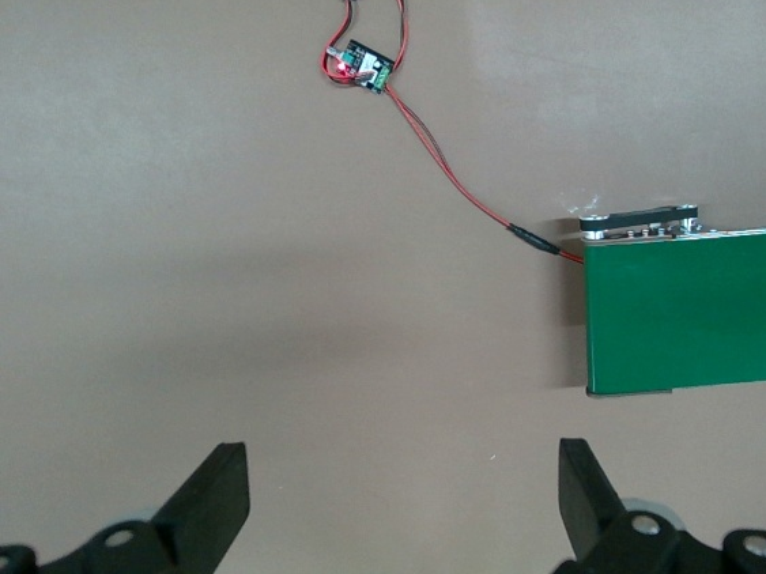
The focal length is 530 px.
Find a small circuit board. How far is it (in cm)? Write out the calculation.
Position in the image: (361, 57)
Endpoints: (341, 54), (387, 78)
Span in the image = √((387 − 341)² + (78 − 54)²) = 52 px
Physical span ≈ 5.0 cm
Distance from the camera = focal length × physical span / span in the image = 530 × 5.0 / 52 = 51.0 cm
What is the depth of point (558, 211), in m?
0.553
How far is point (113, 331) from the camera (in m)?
0.576
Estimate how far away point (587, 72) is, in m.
0.526
